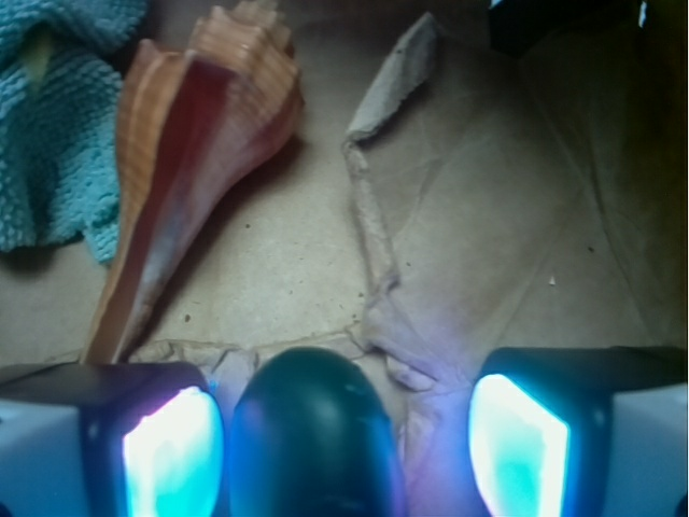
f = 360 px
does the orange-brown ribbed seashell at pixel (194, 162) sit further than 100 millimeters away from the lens No.
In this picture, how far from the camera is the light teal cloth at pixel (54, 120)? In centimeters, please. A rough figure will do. 7
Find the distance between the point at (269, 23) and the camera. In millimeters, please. 64
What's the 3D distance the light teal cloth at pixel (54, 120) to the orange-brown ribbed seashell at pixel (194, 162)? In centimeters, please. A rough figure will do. 4
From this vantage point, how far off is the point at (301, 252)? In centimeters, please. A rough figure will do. 7
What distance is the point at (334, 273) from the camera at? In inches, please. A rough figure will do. 3
